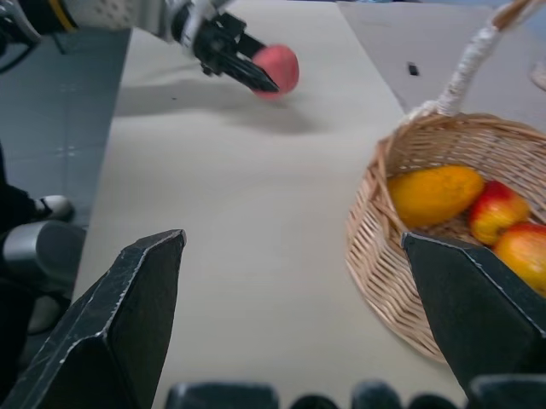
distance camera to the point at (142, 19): 37.3 cm.
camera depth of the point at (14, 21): 33.4 cm.
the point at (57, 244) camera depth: 42.9 cm.
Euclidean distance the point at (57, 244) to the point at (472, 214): 48.1 cm.
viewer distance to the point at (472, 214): 31.9 cm.
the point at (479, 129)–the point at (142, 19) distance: 37.0 cm.
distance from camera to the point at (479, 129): 31.1 cm.
